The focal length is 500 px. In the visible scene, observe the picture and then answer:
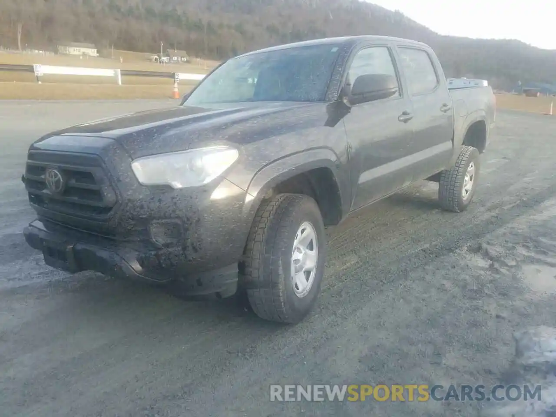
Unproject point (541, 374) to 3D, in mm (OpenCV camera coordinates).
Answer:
(1380, 872, 2617)

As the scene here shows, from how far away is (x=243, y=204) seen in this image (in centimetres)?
278

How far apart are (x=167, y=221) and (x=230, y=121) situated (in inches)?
30.4

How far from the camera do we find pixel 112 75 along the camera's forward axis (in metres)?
27.7

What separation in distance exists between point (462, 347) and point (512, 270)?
1.46m

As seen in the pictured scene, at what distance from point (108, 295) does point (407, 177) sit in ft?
9.14

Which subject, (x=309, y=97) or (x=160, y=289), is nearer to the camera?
(x=160, y=289)

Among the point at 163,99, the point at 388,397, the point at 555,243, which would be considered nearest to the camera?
the point at 388,397

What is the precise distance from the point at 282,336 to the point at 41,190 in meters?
1.76

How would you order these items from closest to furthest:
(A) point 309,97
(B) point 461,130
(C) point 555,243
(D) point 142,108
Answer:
(A) point 309,97 → (C) point 555,243 → (B) point 461,130 → (D) point 142,108

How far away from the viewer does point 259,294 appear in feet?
9.87

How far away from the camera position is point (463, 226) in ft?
17.6

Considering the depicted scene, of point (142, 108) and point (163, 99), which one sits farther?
point (163, 99)

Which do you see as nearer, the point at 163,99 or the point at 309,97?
the point at 309,97

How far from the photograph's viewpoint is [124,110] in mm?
16781

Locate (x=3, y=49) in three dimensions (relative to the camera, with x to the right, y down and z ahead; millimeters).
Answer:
(-41900, -24251, 76188)

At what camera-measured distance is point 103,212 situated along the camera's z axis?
274 cm

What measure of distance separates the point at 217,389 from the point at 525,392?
156cm

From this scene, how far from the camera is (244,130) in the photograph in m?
2.96

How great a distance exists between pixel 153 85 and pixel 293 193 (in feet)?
87.1

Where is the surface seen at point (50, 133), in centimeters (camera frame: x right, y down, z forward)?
(-154, -51, 338)

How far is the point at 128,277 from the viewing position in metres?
2.72

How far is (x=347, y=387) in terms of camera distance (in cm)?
263
